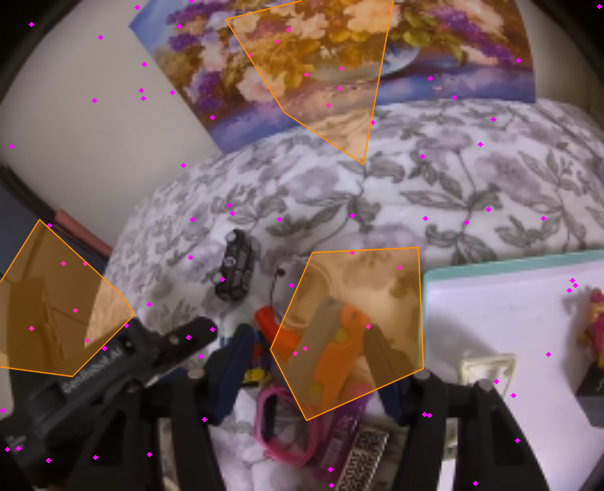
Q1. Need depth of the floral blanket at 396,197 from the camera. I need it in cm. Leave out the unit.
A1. 19.2

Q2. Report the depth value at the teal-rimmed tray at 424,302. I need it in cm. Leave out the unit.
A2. 12.0

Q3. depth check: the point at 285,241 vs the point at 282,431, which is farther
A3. point at 285,241

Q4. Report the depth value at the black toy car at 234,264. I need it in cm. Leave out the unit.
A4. 20.8

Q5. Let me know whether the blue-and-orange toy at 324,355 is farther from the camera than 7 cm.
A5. yes

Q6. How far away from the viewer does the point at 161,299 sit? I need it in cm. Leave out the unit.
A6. 29.0

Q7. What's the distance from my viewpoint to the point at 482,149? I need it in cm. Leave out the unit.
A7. 16.8

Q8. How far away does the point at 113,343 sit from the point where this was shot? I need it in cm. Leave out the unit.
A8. 7.0

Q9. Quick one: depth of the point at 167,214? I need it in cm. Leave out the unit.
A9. 41.8

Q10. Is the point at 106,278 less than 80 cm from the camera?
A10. yes

